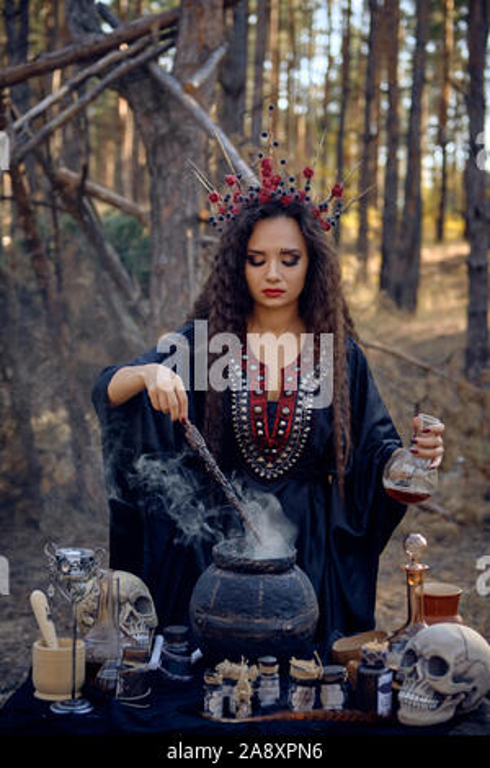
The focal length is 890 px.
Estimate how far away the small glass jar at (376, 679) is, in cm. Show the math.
Opposite edges: (376, 642), (374, 715)
Actual span ≈ 18.2 cm
Span in pixels = √((376 − 374)² + (715 − 642)²) = 73 px
Depth = focal length × actual span / span in pixels = 890 × 18.2 / 73 = 221.9 cm
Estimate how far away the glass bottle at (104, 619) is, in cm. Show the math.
Opposite edges: (112, 571), (113, 674)
Actual span ≈ 29.3 cm
Span in pixels = √((113 − 112)² + (674 − 571)²) = 103 px
Depth = focal length × actual span / span in pixels = 890 × 29.3 / 103 = 253.2 cm
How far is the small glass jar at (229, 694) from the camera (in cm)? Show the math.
Opposite edges: (229, 677), (229, 717)
Actual span ≈ 9.9 cm
Span in pixels = 717 − 677 = 40 px
Depth = focal length × actual span / span in pixels = 890 × 9.9 / 40 = 220.3 cm
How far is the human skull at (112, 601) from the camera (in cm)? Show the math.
Opposite edges: (77, 607), (155, 607)
Actual span ≈ 22.5 cm
Span in pixels = 155 − 77 = 78 px
Depth = focal length × actual span / span in pixels = 890 × 22.5 / 78 = 256.7 cm
